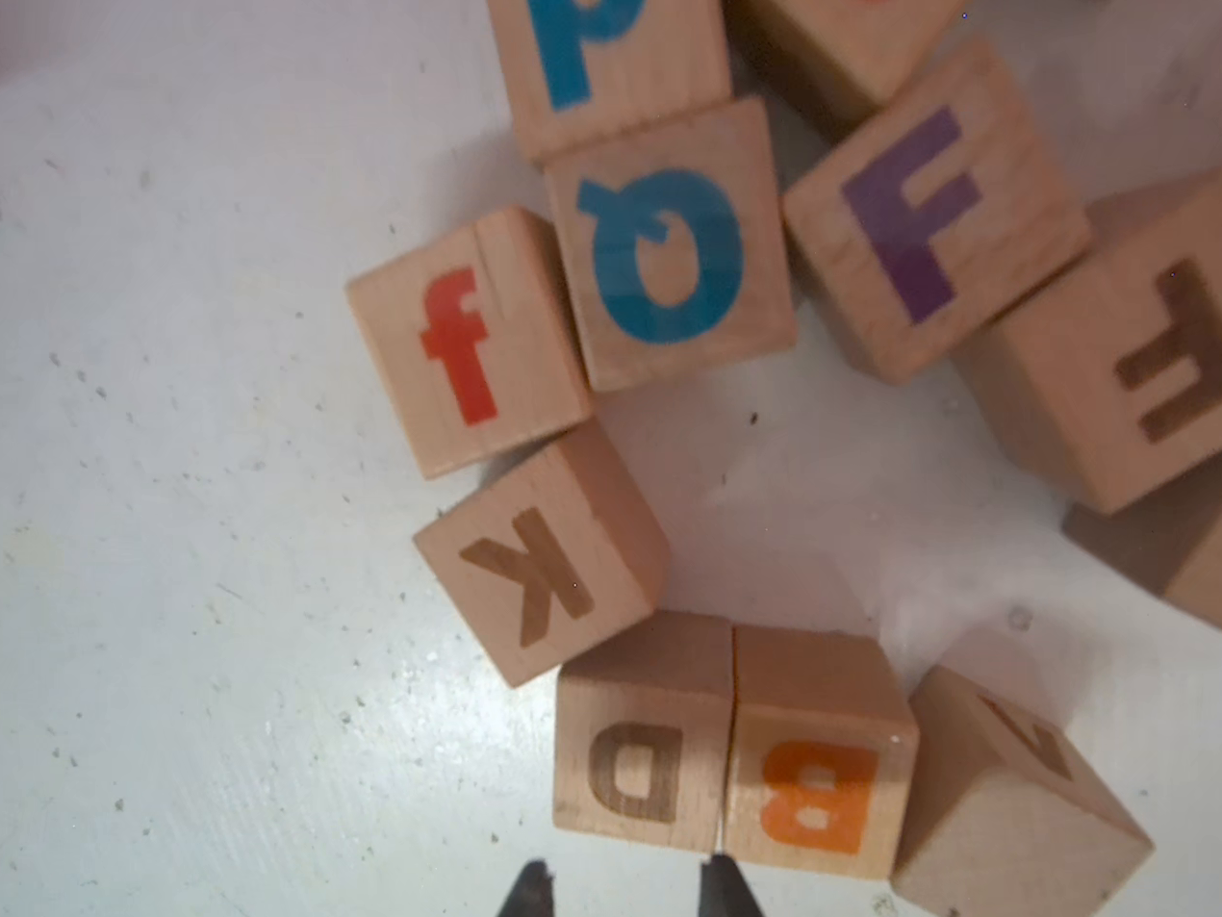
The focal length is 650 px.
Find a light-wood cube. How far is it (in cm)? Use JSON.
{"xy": [1161, 352], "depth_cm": 8.4}
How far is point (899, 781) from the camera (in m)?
0.106
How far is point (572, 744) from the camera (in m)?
0.112
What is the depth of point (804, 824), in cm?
11.0
